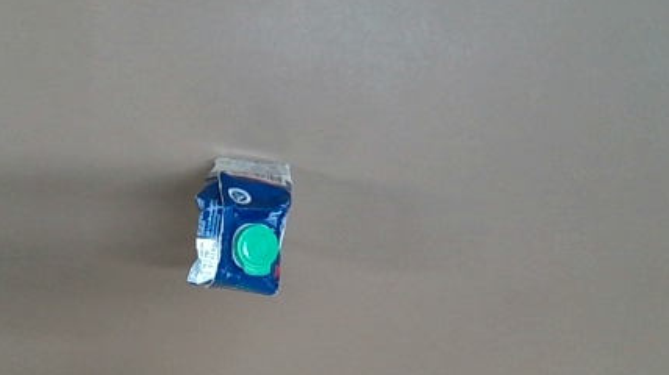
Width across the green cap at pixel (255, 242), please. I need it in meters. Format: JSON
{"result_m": 0.032}
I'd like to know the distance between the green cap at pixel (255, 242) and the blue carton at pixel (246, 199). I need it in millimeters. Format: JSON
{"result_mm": 34}
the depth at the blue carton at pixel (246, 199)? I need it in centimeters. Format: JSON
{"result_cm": 43.5}
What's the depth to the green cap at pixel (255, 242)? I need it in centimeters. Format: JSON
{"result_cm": 42.0}
